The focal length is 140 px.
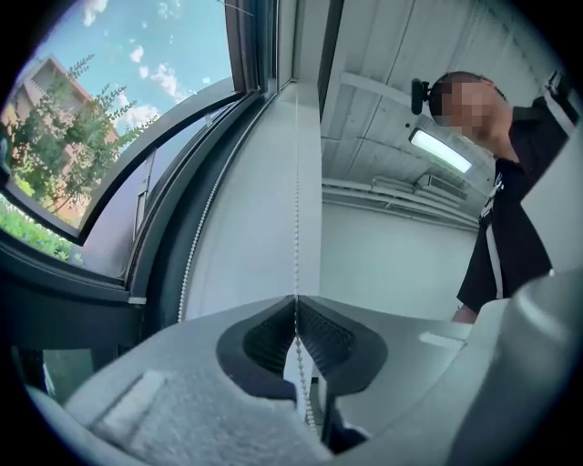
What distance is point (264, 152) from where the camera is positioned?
13.08 inches

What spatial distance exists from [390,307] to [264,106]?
244.2cm

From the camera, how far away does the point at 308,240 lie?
233 millimetres

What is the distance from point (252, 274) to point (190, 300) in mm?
119

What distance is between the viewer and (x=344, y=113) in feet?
3.672

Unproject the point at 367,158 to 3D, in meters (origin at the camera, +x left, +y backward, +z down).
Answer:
(-1.020, -1.559, -0.954)

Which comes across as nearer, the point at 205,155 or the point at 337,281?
the point at 205,155

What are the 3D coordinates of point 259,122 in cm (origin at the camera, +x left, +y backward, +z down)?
(11.1, -41.0, -38.8)

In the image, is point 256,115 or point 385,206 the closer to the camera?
point 256,115

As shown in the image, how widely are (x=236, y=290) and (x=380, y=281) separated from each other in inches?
82.17

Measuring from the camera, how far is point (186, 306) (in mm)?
181

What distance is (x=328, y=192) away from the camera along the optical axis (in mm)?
1779

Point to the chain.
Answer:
(297, 228)

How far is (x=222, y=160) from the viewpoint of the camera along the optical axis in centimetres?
27.5

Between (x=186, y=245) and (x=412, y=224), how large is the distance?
2.959 metres

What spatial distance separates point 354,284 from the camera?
165.3 cm

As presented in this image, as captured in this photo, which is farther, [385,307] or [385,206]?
[385,206]

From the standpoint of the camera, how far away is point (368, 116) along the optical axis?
1089 millimetres
